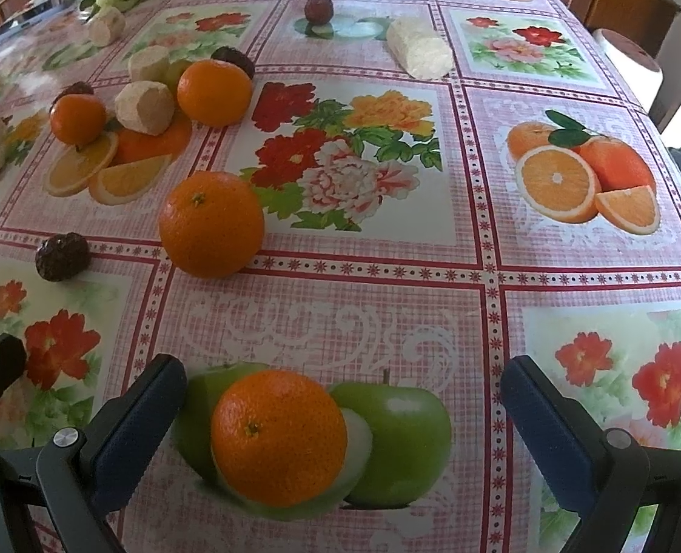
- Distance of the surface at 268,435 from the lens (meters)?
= 0.080
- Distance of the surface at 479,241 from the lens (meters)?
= 0.136
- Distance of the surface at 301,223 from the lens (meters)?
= 0.141
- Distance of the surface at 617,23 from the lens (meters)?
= 0.802
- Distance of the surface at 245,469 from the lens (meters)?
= 0.080
